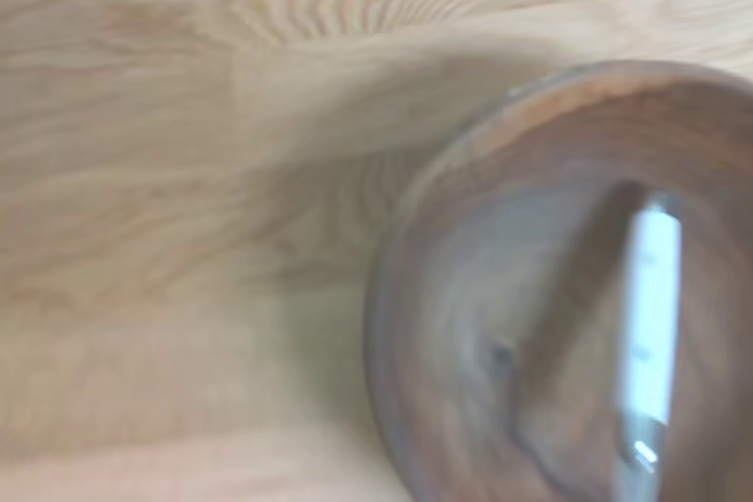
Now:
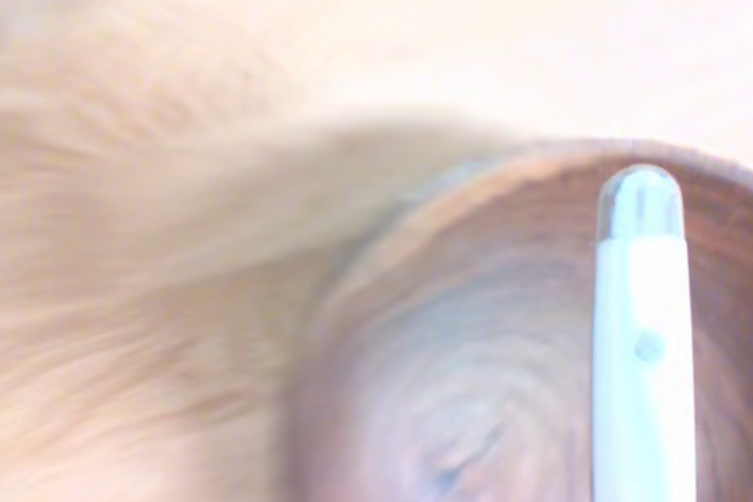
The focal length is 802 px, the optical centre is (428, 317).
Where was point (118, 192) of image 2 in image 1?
[248, 79]
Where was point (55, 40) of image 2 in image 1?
out of view
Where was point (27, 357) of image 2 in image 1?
[149, 211]
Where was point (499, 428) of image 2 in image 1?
[552, 322]
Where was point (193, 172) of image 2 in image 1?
[314, 70]
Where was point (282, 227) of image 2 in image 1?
[383, 129]
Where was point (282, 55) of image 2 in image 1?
out of view
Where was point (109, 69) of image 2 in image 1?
out of view
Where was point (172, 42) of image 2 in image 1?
out of view
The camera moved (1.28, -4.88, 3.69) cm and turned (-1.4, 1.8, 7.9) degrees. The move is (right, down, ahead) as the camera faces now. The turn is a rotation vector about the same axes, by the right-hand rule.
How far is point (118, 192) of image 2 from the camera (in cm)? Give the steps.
Match in image 1: (248, 79)
Lens distortion: small
Corrected for the turn = (248, 79) rotated by (1.4, -1.8, -7.9) degrees = (187, 85)
Disparity in y = 85 − 192 = -107 px
Pixels from centre = 85 − 317 = -232 px
Depth = (focal length × move down − pixels from centre × move ahead) / disparity = (802 × (-4.88) − (-232) × 3.69) / (-107) = (-3913.76 − (-856.08)) / (-107) = -3057.68 / (-107) = 28.6 cm
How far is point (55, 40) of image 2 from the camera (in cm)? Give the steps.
Match in image 1: out of view, so can't triangulate
Estimated depth ≈ 29.2 cm
